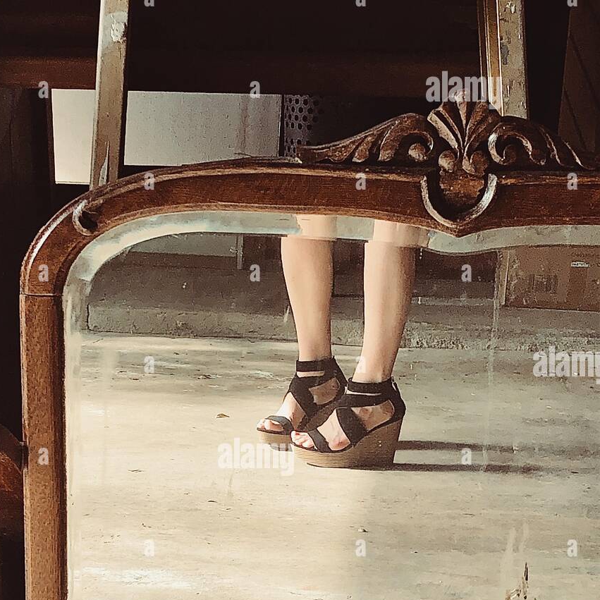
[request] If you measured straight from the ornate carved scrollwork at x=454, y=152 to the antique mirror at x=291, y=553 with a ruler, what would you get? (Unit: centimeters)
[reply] 45.1 cm.
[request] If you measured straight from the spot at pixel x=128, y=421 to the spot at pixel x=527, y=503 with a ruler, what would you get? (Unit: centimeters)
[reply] 43.0 cm.
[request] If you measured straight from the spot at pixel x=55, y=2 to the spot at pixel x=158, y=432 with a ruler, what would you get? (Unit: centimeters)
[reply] 55.6 cm.
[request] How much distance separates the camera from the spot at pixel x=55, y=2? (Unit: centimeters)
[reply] 174.6 cm.
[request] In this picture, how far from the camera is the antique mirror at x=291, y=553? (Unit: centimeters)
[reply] 160.8 cm.
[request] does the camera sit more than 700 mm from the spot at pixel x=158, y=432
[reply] Yes.
